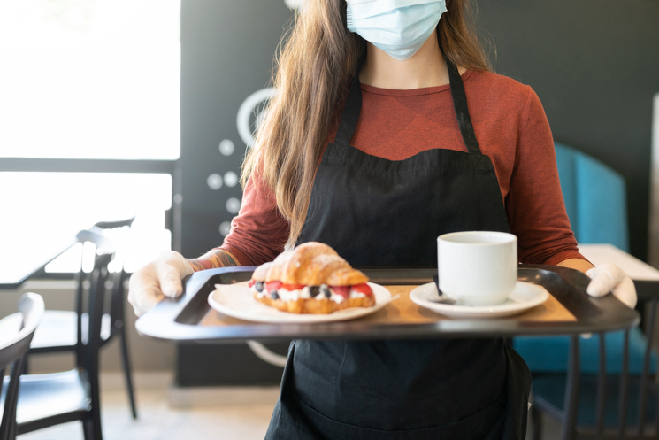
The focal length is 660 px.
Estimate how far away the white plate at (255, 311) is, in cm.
83.2
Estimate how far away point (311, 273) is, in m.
0.84
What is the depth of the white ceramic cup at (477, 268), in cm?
80.8
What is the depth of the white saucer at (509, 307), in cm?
81.7
